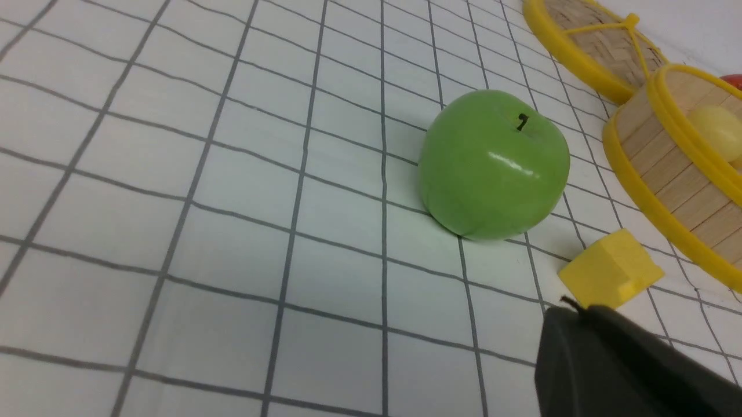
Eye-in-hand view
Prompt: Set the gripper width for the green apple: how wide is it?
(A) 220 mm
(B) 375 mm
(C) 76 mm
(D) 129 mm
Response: (C) 76 mm

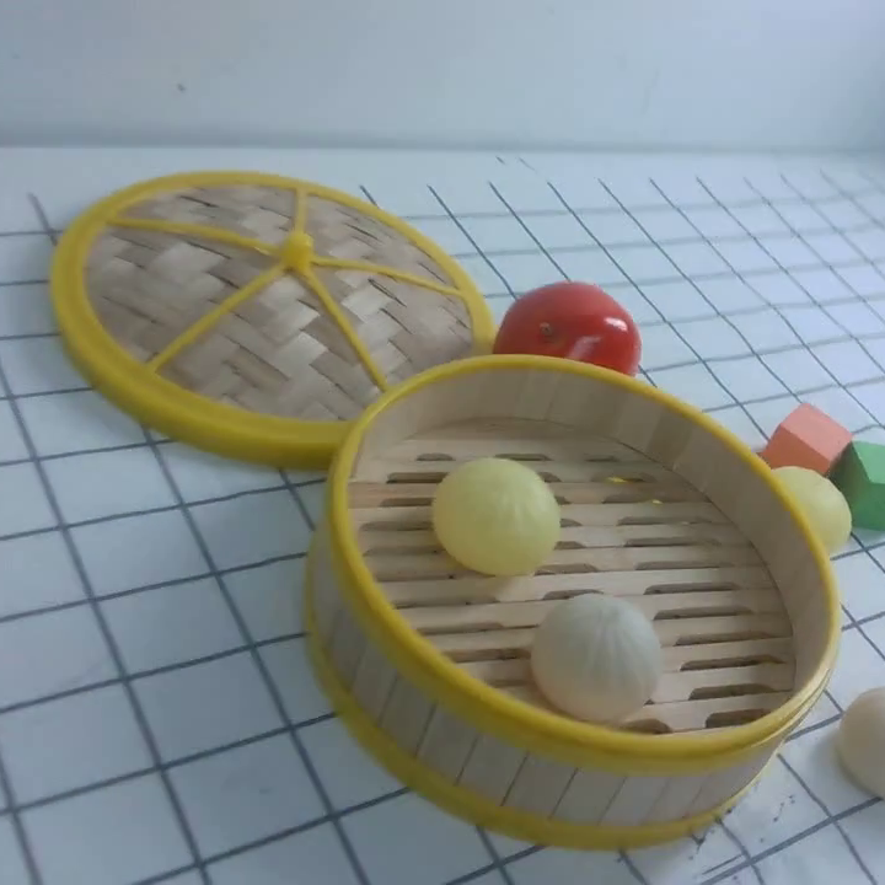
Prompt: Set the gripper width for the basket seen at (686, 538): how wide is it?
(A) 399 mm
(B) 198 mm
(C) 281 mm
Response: (B) 198 mm

